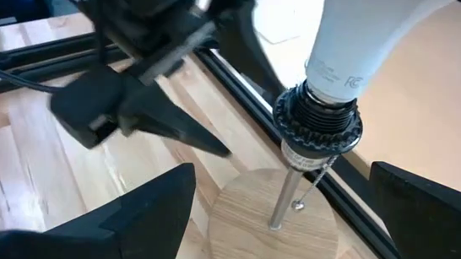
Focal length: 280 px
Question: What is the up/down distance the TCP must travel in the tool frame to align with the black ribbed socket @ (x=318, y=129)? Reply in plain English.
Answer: 4 millimeters up in the tool frame.

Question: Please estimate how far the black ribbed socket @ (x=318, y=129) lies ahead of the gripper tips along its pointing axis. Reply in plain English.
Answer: The black ribbed socket @ (x=318, y=129) is 42 millimeters ahead.

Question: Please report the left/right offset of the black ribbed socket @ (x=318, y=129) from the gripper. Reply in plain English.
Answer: Maybe 17 millimeters to the right.

